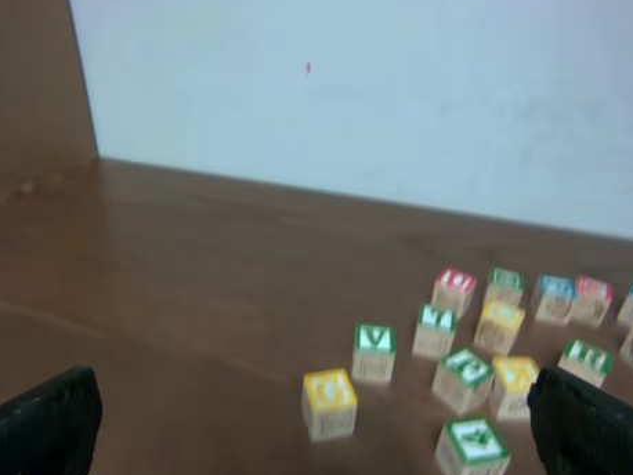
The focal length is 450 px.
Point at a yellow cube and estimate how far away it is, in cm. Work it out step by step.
Location: (516, 369)
Edge pixels: (511, 417), (516, 356)
Apparent size = sqrt((516 - 511)^2 + (417 - 356)^2) = 61 px
Physical size: about 4.3 cm
Depth = focal length * physical size / apparent size = 450 * 4.3 / 61 = 31.7 cm
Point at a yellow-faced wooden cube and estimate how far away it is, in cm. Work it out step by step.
Location: (328, 391)
Edge pixels: (323, 372), (335, 436)
Apparent size = sqrt((335 - 323)^2 + (436 - 372)^2) = 65 px
Physical size: about 4.2 cm
Depth = focal length * physical size / apparent size = 450 * 4.2 / 65 = 29.1 cm
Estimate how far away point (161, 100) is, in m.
0.670
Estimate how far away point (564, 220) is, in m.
0.582
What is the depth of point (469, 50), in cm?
52.4
